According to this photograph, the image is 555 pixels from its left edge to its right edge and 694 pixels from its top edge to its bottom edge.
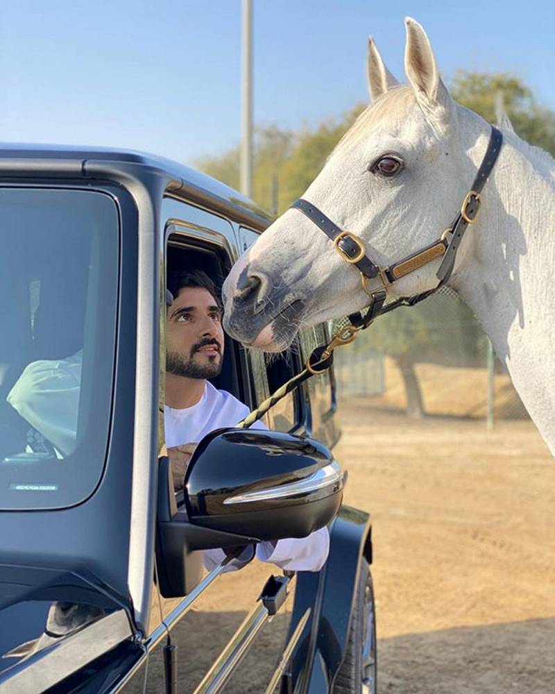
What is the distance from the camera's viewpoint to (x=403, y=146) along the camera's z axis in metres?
2.40

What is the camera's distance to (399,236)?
2.42 metres

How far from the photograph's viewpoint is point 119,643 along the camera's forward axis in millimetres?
1337

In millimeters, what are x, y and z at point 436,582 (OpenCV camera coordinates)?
(1146, 1703, 5816)

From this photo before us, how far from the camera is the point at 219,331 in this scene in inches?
93.8

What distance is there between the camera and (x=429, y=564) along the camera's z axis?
6273 mm

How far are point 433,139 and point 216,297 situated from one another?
837mm

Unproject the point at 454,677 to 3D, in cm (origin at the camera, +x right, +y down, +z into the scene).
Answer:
(92, 173, 421)

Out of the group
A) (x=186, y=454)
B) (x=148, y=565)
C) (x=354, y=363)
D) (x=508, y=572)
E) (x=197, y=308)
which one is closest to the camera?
(x=148, y=565)

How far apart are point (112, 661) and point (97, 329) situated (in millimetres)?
642

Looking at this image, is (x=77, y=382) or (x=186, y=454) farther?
(x=186, y=454)

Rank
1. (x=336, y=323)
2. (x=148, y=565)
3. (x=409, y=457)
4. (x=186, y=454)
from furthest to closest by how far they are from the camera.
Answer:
(x=409, y=457) > (x=336, y=323) > (x=186, y=454) > (x=148, y=565)

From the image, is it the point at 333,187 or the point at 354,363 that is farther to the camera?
the point at 354,363

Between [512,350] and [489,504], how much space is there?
6376 millimetres

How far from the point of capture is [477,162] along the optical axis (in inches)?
97.0

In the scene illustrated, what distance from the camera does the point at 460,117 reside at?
8.21 ft

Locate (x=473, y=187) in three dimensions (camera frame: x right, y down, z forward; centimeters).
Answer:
(60, -48, 245)

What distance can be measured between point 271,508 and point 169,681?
367 mm

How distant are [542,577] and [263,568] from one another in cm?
436

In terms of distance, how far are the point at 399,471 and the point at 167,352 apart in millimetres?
8287

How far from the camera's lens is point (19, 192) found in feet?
5.67

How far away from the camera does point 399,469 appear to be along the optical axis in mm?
10281

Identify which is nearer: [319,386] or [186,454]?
[186,454]
